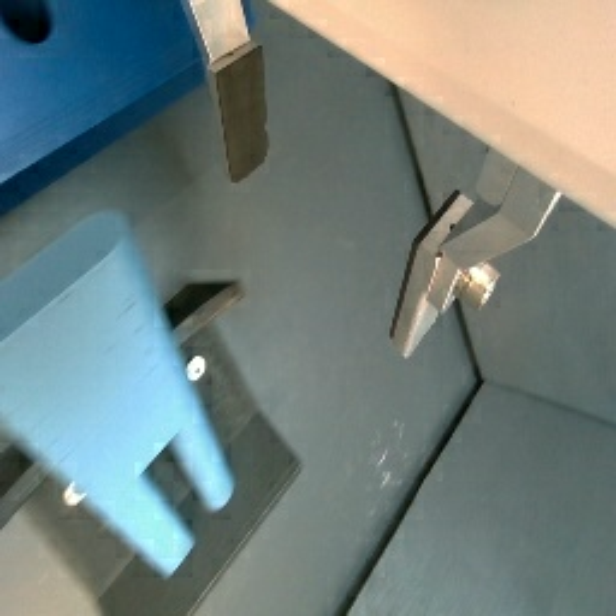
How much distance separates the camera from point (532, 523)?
325mm

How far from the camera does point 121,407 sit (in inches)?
5.22

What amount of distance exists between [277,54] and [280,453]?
20.1 centimetres

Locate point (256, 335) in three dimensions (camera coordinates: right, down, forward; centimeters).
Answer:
(-3.0, 1.4, 25.4)

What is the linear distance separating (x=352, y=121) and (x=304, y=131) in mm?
46

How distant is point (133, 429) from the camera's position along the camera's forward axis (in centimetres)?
14.1

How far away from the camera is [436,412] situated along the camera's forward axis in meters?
0.356

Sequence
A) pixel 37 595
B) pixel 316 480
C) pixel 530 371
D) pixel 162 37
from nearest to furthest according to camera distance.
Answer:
pixel 162 37 → pixel 37 595 → pixel 316 480 → pixel 530 371

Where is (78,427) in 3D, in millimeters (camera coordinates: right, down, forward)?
(-73, 29, 122)

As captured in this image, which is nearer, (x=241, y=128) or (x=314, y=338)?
(x=241, y=128)

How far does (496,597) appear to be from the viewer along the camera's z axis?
0.299 m

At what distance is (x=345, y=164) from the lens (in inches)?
11.44

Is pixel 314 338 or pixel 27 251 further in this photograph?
pixel 314 338

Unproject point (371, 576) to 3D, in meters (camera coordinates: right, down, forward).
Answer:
(0.057, 0.162, 0.300)

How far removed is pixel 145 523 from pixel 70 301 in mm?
98

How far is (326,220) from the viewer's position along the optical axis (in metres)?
0.282

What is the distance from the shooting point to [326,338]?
0.285 metres

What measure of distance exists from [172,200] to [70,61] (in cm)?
7.8

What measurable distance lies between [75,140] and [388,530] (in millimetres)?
313

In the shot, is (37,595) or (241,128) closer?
(241,128)

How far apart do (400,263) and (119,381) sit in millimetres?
252

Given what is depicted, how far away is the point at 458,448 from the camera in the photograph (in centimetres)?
34.9

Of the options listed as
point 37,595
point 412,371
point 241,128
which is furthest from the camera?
point 412,371
